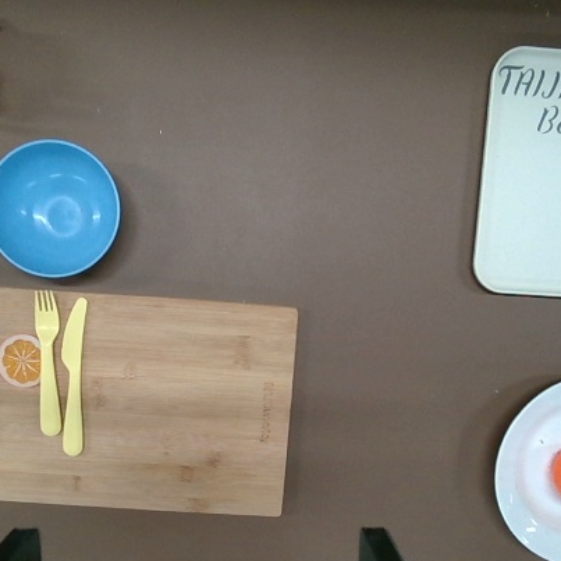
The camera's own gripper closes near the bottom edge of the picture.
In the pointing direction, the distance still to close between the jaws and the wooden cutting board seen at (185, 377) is 43 cm.
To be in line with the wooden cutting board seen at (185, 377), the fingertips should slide 4 cm to the left.
